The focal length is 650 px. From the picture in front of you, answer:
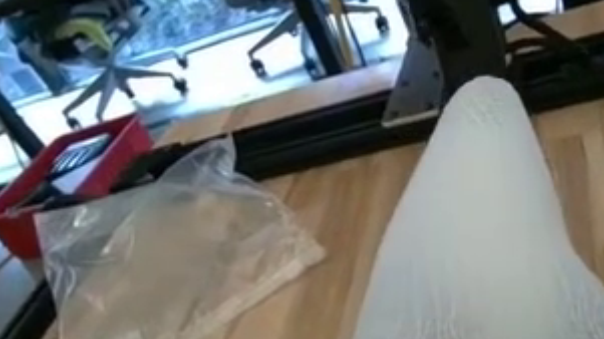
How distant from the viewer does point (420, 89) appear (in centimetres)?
56.4

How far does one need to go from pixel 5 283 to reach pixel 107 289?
214.4 centimetres

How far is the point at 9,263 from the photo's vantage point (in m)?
2.592

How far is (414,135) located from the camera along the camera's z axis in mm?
538

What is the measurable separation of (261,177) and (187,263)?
125 millimetres

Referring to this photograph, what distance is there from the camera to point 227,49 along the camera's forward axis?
11.436 feet

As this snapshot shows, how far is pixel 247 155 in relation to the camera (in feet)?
2.052

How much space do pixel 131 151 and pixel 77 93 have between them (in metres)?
1.087

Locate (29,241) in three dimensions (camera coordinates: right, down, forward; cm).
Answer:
(-93.8, 26.5, 248.9)

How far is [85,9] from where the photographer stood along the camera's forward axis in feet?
10.314

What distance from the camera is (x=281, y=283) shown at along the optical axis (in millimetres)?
463

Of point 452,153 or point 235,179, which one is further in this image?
point 235,179

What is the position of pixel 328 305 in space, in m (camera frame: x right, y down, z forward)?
(0.018, 0.090, 0.424)

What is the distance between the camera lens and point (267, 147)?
0.627m

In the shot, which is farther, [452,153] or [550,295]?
[452,153]

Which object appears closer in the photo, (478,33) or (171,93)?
(478,33)

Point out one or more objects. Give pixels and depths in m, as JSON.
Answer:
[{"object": "bandage", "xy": [484, 279], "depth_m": 0.096}]

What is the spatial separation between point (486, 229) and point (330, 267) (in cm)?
35.5
